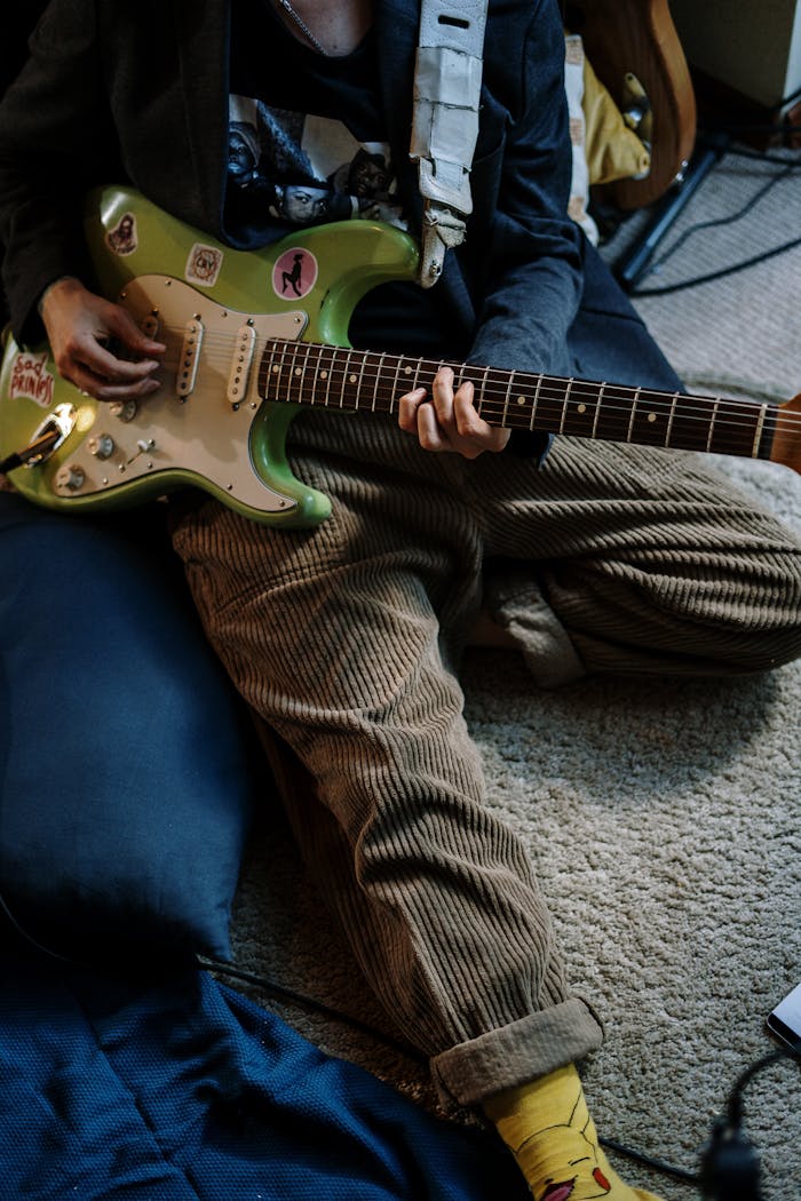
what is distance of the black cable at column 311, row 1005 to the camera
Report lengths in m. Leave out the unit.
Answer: 1.64
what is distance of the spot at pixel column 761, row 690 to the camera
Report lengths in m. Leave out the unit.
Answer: 1.77
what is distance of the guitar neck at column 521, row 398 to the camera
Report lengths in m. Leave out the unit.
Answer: 1.51
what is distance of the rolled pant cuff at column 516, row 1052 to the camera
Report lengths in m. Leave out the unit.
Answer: 1.46
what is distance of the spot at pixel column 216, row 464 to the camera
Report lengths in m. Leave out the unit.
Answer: 1.66
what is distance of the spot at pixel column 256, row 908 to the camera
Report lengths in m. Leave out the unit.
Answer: 1.71
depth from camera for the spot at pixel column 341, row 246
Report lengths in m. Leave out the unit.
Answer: 1.63
